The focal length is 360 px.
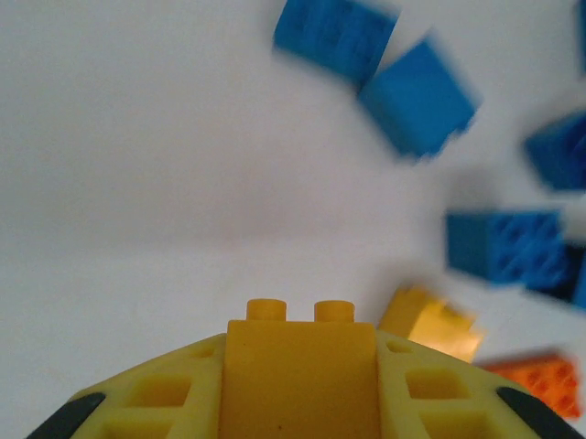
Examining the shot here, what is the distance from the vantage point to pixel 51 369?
173mm

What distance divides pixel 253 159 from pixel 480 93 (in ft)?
0.395

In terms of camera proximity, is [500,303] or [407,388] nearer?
[407,388]

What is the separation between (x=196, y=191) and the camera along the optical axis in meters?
0.174

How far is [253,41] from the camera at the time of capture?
172mm

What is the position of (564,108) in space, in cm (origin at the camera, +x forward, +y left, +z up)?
(18.6, -14.2, 5.8)

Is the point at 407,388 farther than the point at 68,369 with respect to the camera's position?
No

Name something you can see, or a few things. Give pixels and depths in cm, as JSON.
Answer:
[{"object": "yellow brick", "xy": [300, 366], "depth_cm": 6.9}]

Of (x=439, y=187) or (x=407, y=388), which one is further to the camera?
(x=439, y=187)

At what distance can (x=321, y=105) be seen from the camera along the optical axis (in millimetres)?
176

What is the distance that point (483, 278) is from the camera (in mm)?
154

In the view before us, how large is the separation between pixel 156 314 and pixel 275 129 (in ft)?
0.352

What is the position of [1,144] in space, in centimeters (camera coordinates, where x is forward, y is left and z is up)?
(16.5, 13.5, 3.5)

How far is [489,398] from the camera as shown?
61mm

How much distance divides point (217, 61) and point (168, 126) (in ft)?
0.127

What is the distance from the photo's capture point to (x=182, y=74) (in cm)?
17.0

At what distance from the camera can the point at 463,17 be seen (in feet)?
0.589

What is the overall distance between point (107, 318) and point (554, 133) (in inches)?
9.04
